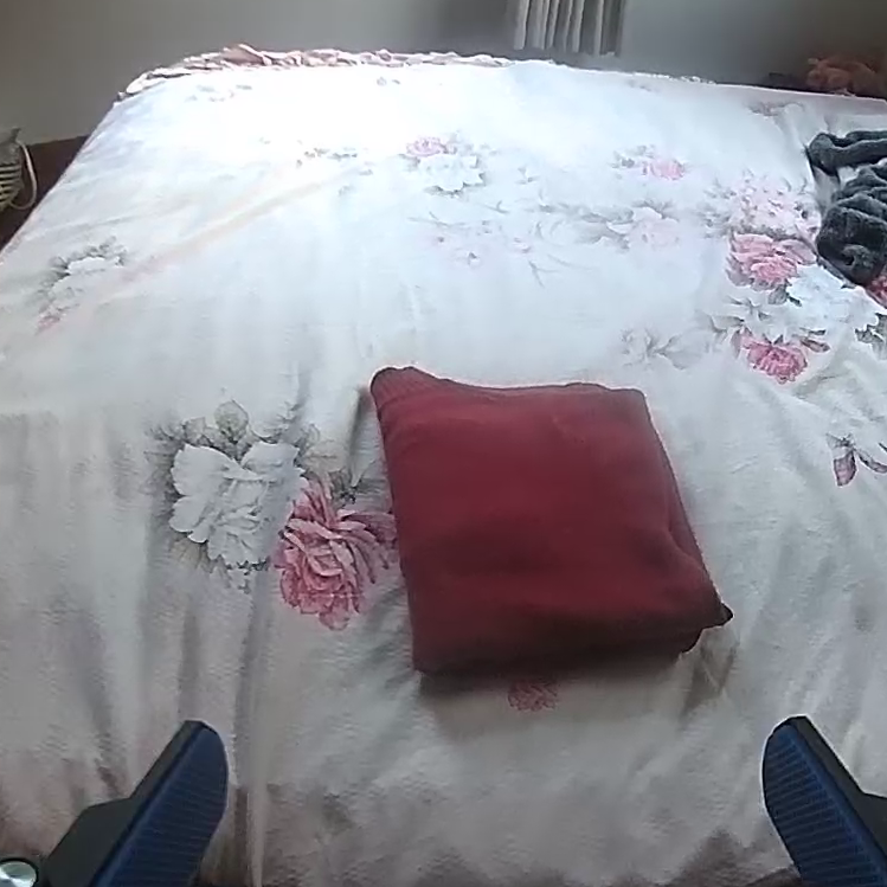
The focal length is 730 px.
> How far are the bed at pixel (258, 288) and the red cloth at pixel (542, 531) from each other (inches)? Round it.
about 20 in
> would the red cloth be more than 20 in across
no
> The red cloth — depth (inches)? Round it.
about 22 in
